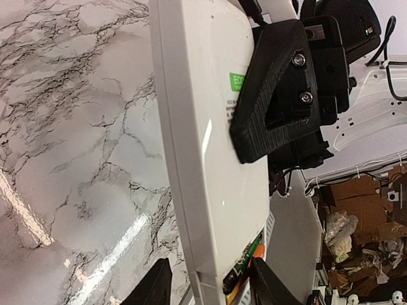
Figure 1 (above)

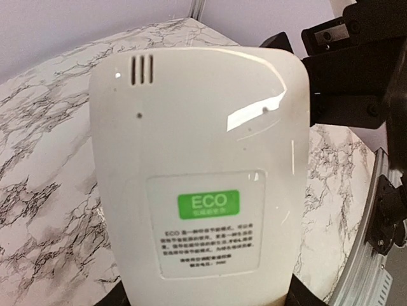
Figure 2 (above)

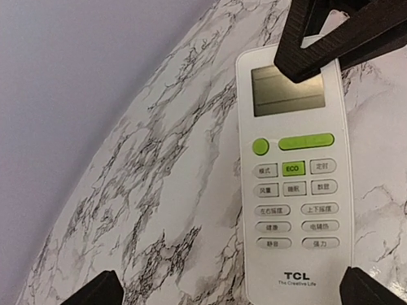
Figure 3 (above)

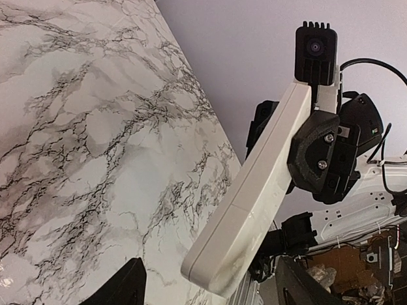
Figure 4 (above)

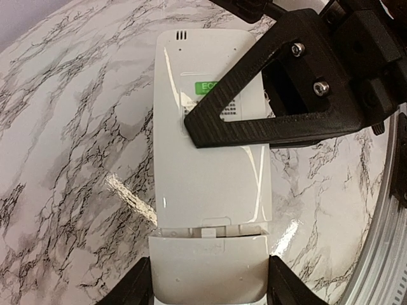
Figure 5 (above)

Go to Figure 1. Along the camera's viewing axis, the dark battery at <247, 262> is 8.7 cm out.
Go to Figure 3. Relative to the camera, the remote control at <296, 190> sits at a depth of 11.9 cm.
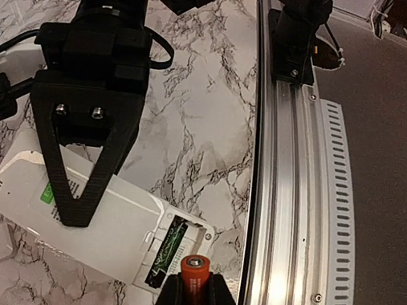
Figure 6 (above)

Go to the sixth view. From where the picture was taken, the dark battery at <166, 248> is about 15.0 cm away.
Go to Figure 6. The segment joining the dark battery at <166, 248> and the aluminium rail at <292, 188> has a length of 20.4 cm.
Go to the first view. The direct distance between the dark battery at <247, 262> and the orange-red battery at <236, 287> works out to 1.3 cm.
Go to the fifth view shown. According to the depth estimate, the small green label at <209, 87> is 9.8 cm from the camera.
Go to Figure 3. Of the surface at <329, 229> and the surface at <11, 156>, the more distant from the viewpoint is the surface at <11, 156>.
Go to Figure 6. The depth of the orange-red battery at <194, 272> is 8.4 cm.
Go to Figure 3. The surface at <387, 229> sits 19.3 cm from the camera.
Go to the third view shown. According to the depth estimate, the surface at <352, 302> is 7.8 cm from the camera.
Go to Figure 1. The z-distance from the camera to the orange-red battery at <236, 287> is 8.1 cm.
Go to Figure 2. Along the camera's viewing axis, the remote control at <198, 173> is 4.9 cm out.
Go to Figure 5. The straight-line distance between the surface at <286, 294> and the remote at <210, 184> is 5.6 cm.
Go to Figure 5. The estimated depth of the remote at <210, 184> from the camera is 9.5 cm.
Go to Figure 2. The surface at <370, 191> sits 36.6 cm from the camera.
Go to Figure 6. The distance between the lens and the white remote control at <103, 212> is 14.2 cm.
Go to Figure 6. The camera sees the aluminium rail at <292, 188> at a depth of 30.9 cm.
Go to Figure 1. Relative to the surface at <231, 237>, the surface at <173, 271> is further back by 13.8 cm.
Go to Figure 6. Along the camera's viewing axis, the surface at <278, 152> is 33.0 cm out.
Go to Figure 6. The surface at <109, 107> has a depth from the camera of 13.9 cm.
